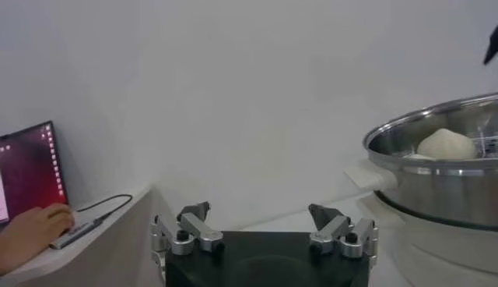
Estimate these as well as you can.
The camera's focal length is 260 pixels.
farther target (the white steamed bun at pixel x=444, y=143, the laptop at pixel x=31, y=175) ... laptop
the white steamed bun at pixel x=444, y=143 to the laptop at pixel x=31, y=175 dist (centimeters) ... 93.2
